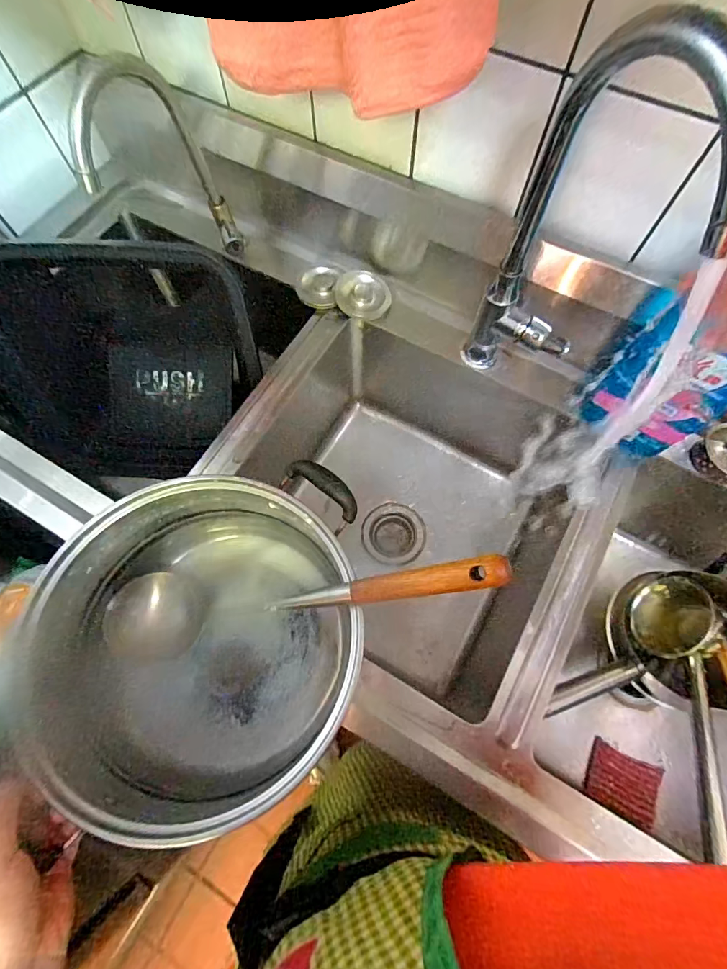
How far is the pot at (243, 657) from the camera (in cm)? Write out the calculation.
Edge pixels: (181, 478), (181, 849)
Real size ≈ 35.7 cm
Size in the image = 849 - 478 = 371 px
Focal length ≈ 430 px
Depth = focal length × real size / size in the image = 430 × 35.7 / 371 = 41.4 cm
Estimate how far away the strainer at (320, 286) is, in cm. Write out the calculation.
Edge pixels: (295, 286), (335, 286)
Real size ≈ 6.1 cm
Size in the image = 335 - 295 = 40 px
Depth = focal length × real size / size in the image = 430 × 6.1 / 40 = 65.6 cm
